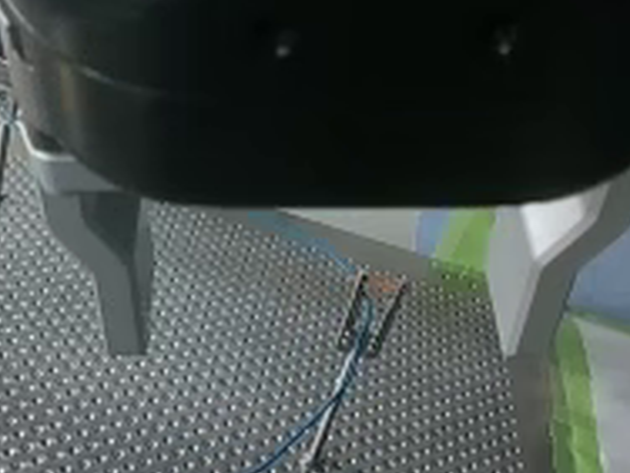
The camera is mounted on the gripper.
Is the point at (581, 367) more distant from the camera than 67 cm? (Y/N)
Y
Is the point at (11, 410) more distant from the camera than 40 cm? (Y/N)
Y
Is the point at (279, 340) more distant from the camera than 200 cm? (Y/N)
N
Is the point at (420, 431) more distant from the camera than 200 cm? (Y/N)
N
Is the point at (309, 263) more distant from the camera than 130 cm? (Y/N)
N
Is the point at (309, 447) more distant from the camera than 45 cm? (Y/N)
Y
